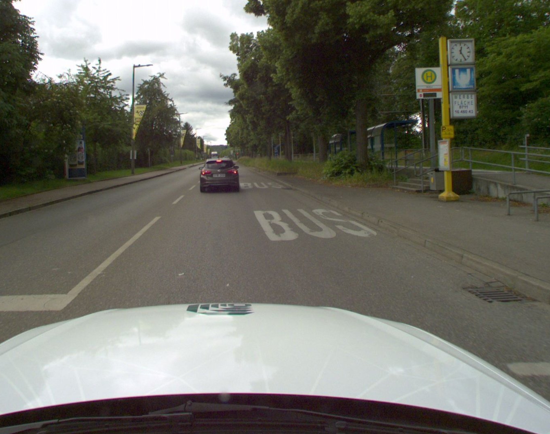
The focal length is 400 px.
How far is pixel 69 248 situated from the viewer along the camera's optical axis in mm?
6788

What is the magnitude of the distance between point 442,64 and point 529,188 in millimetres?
4050

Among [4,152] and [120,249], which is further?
[4,152]

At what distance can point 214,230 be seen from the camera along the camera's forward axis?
27.2 ft

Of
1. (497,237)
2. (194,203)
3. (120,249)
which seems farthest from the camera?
(194,203)

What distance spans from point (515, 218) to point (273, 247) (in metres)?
5.65

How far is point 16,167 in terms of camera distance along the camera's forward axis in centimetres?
1979

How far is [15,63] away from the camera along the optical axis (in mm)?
11159

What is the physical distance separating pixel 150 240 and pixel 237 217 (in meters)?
3.12

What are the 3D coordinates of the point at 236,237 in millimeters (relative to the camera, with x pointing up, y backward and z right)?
(-376, -7637, -792)

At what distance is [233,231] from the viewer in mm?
8318

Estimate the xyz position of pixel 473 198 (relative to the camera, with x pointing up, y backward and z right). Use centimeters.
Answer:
(63, -1283, 571)

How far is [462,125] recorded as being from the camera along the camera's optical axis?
38194mm

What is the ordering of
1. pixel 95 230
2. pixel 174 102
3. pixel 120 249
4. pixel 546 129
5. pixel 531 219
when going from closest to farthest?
pixel 120 249 < pixel 95 230 < pixel 531 219 < pixel 546 129 < pixel 174 102

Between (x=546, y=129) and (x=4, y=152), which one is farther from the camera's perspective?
(x=546, y=129)

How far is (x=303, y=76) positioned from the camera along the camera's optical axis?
18674 millimetres

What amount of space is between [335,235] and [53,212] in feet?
30.1

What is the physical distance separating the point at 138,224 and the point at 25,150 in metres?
15.0

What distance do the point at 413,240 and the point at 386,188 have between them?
372 inches

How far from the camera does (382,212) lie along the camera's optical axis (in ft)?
33.1

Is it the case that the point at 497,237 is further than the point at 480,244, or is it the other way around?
the point at 497,237

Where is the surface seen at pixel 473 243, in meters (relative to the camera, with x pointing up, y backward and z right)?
(-0.34, -6.71, 2.93)

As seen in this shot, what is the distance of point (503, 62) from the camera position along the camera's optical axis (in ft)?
98.3
